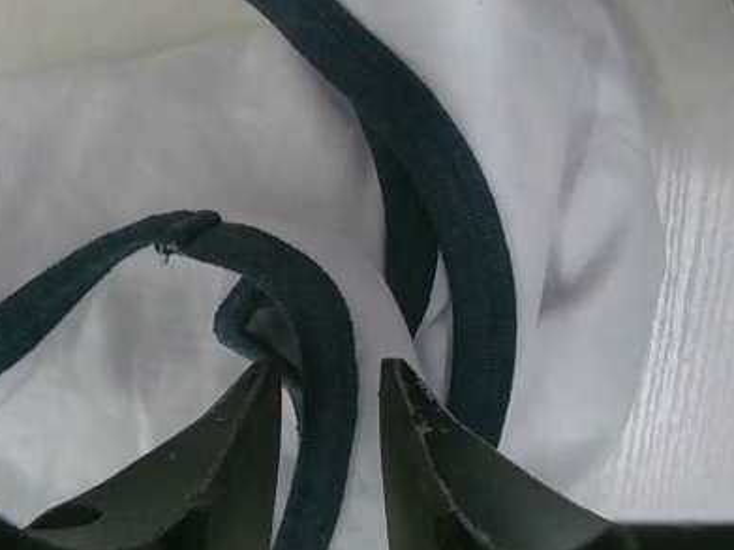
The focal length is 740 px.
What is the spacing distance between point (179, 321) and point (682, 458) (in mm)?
153

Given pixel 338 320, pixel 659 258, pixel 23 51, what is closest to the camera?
pixel 338 320

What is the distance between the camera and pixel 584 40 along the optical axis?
0.595ft

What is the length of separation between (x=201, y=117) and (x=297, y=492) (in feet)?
0.325

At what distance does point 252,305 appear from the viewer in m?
0.157

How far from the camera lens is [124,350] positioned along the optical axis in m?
0.165

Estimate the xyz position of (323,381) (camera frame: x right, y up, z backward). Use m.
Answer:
(-0.009, -0.022, -0.150)

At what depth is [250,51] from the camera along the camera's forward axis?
0.649ft

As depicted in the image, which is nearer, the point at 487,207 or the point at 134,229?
the point at 134,229

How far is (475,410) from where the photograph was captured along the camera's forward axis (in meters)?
0.192

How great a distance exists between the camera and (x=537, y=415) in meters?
0.193

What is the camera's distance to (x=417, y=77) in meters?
0.169

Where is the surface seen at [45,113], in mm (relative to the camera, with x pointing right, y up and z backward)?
(-80, 40, -180)

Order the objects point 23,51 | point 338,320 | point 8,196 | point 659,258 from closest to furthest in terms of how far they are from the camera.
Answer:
point 338,320 < point 8,196 < point 659,258 < point 23,51

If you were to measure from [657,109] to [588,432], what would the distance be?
89mm

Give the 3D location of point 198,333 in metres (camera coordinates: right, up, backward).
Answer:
(-0.039, -0.013, -0.167)

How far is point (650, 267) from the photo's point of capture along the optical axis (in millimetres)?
192

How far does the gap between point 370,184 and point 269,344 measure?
0.052 meters

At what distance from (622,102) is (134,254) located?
12.4cm

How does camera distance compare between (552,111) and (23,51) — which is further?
(23,51)

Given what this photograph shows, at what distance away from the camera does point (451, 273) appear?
184 mm

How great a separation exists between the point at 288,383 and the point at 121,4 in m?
0.131

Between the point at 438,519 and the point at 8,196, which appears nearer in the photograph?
the point at 438,519
